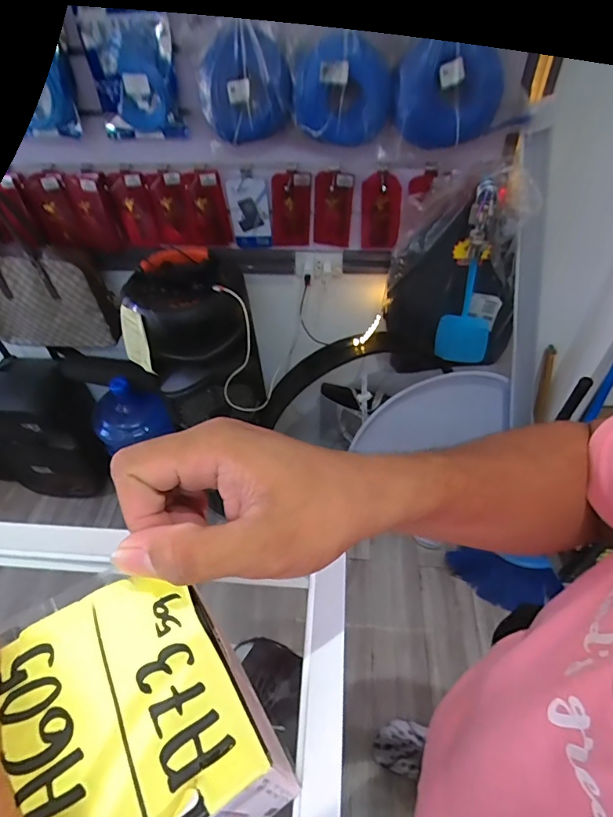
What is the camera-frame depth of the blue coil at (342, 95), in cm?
75.2
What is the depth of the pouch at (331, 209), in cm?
97.4
